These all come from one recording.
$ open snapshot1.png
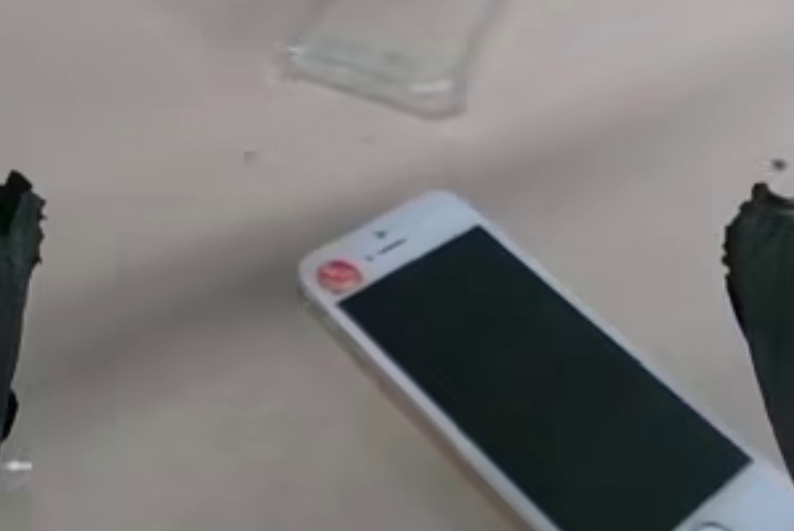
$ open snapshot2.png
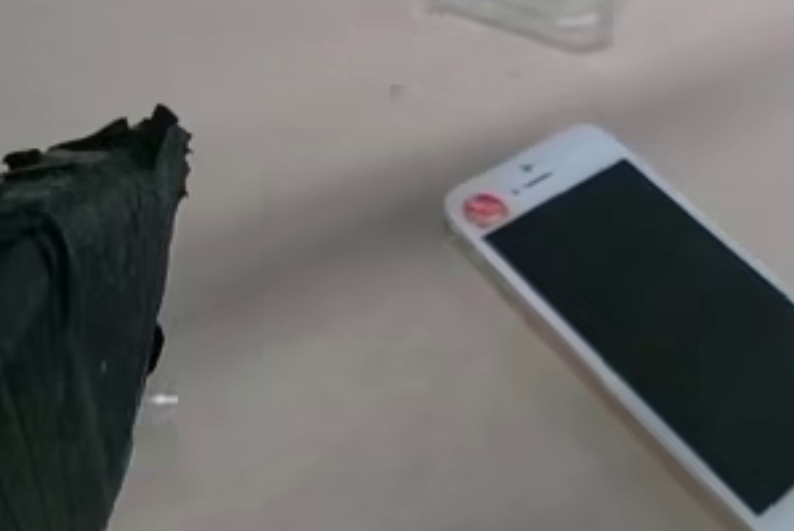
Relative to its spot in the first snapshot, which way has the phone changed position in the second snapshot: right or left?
right

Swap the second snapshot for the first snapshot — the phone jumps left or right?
left

